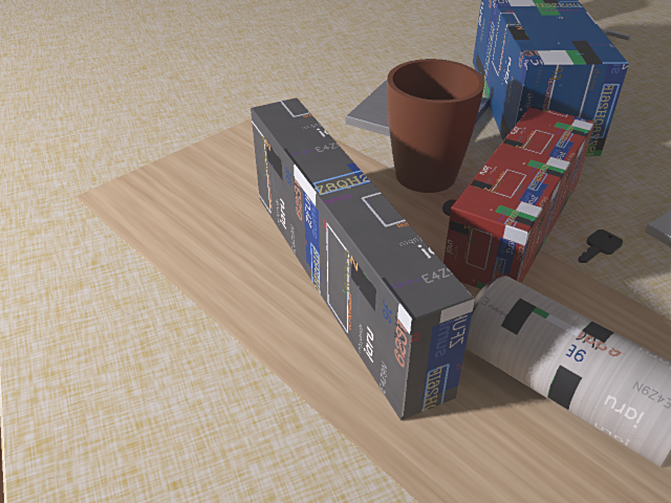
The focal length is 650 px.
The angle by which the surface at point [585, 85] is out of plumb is 0°.
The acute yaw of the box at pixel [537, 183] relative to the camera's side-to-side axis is 59°.
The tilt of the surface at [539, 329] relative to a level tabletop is 29°.
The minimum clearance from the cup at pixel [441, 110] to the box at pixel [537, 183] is 3 cm.
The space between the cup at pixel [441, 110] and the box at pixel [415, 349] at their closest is 7 cm.
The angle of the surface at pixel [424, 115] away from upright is 3°.
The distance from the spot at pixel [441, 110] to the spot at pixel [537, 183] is 9 cm.
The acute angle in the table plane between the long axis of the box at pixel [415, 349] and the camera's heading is 25°.
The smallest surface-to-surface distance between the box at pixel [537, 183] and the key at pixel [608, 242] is 3 cm.
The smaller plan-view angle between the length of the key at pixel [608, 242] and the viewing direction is 49°.
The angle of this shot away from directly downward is 49°.
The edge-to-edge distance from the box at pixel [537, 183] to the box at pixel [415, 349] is 5 cm.
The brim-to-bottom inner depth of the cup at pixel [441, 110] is 9 cm.
